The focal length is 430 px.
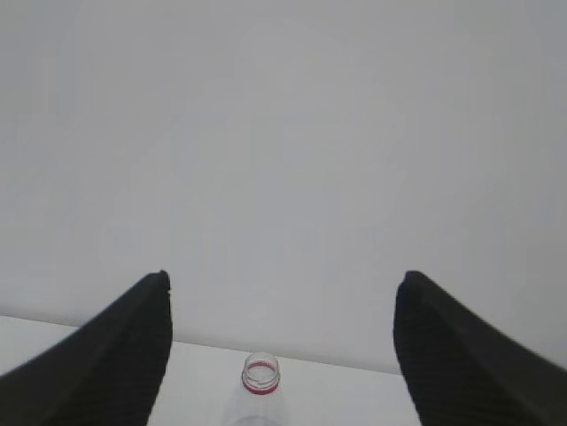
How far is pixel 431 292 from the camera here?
0.332 feet

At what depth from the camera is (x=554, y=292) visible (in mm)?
581

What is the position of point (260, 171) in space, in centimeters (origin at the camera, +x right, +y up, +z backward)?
(-3.1, 3.2, -55.4)

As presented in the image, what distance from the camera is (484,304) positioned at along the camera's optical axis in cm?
60.4

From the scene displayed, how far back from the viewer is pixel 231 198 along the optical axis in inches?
22.65

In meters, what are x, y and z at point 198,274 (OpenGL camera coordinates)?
(-0.128, -0.114, -0.637)

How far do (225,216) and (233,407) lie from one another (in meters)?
0.267

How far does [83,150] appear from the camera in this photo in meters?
0.568

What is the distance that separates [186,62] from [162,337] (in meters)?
0.448

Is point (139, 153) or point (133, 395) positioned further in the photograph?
point (139, 153)

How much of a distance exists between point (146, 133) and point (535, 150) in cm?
46.6

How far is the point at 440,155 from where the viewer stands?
0.520m

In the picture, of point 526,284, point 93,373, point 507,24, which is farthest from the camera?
point 526,284

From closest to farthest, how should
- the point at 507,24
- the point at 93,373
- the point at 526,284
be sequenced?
1. the point at 93,373
2. the point at 507,24
3. the point at 526,284

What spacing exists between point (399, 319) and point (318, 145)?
1.399ft

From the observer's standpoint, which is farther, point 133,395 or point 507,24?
point 507,24

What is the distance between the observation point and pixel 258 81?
505 millimetres

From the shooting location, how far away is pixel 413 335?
106mm

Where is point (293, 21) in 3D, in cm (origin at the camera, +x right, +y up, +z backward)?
(0.9, 19.0, -47.5)

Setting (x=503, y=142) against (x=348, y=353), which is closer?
(x=503, y=142)

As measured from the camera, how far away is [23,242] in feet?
2.123

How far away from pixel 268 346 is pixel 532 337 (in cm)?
38.1

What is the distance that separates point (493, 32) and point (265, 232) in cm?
35.5
